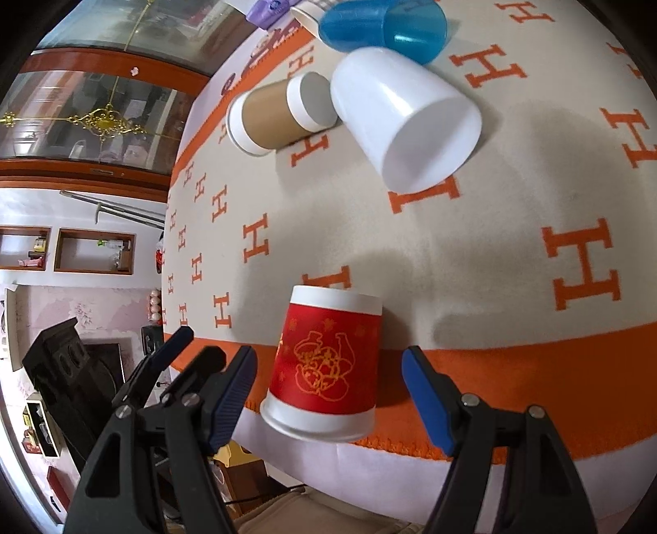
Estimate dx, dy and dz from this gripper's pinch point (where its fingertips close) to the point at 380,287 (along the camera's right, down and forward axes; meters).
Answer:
(0.031, -0.034, 0.028)

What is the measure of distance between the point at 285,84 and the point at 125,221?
168.9cm

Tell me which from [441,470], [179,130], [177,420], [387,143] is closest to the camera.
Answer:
[177,420]

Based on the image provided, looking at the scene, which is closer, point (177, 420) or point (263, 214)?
point (177, 420)

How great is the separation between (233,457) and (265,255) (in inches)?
48.50

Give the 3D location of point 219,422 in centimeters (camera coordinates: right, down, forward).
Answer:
(-3.8, 4.9, 7.2)

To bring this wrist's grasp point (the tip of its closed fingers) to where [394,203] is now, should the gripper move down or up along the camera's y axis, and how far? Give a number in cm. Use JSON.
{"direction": "up", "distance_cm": 8.7}

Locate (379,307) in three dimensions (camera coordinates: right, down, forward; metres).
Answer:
(0.027, 0.014, 0.136)

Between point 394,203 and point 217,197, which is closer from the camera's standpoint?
point 394,203

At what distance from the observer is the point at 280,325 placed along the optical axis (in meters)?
0.219

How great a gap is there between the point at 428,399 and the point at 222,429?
0.255ft

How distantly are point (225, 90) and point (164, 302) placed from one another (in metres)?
0.496

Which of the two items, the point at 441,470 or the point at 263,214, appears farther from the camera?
the point at 263,214

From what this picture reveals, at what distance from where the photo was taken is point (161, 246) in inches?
47.78

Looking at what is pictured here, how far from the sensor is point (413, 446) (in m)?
0.134

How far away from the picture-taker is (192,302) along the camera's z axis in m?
0.365

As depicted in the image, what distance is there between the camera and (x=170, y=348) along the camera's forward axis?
0.667 feet

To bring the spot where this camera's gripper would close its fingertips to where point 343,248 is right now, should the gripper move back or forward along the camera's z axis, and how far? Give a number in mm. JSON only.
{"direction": "forward", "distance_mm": 48}

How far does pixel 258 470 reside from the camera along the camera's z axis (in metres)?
1.279

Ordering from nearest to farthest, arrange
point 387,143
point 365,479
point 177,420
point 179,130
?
point 177,420 → point 387,143 → point 365,479 → point 179,130

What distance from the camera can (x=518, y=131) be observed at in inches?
3.78

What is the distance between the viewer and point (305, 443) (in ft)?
0.643

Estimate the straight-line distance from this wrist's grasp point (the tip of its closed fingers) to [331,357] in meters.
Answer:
0.012

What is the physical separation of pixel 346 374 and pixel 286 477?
62.52 inches

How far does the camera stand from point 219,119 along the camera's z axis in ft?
1.201

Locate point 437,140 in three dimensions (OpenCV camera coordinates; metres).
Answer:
(0.055, -0.072, 0.104)

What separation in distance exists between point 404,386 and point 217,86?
0.697 meters
